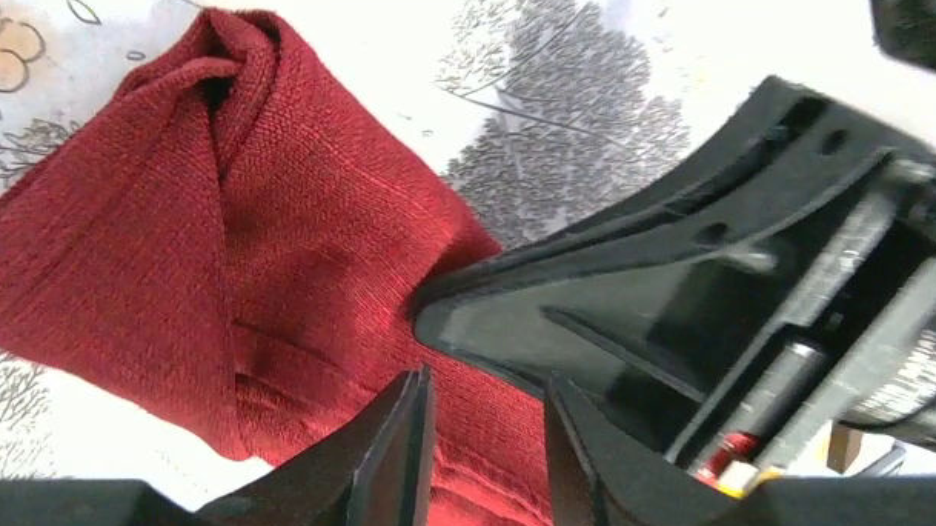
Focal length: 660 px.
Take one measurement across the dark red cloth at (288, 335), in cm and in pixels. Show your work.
Real size ≈ 7.8 cm
Edges: (230, 456), (387, 132)
Size in pixels = √((387 − 230)² + (456 − 132)²) = 360 px
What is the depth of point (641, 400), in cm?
18.0
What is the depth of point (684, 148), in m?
0.26
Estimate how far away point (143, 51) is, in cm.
12.9
